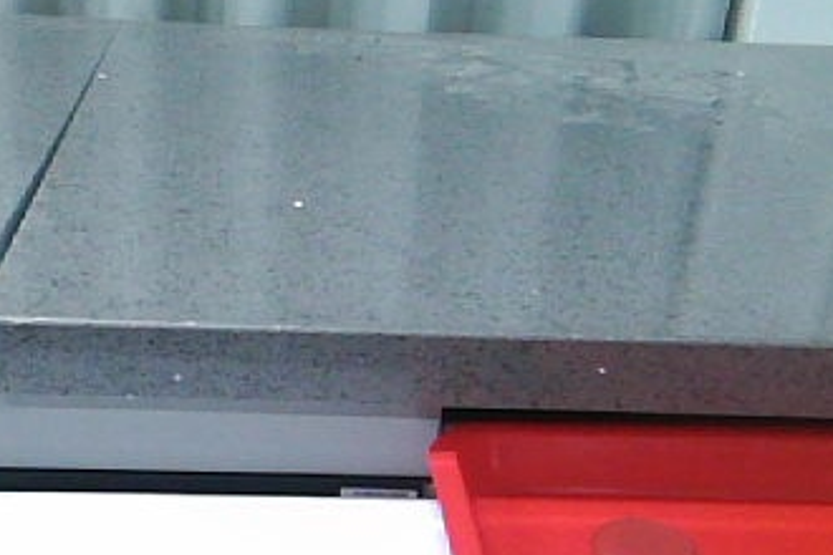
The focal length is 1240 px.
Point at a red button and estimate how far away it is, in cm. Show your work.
Pixel: (644, 553)
Endpoints: (596, 553), (697, 553)
Size in the image = 697 − 596 = 101 px
Physical size ≈ 3.6 cm
Distance = focal length × physical size ÷ size in the image = 1240 × 3.6 ÷ 101 = 44.2 cm
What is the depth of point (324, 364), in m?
0.572
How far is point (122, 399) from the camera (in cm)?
58.7
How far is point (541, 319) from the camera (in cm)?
58.5
